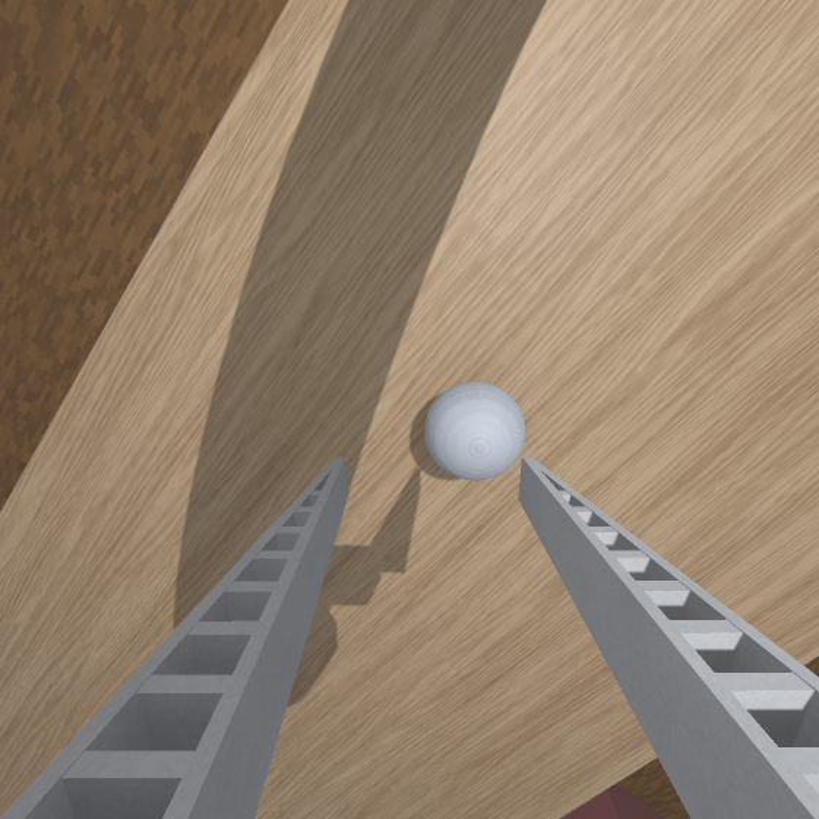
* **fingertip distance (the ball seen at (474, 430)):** 8.4 centimeters
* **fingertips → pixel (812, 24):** 33.6 centimeters
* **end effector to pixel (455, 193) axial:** 14.4 centimeters
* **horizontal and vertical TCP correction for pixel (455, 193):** Right: 2.2 centimeters / up: 13.3 centimeters
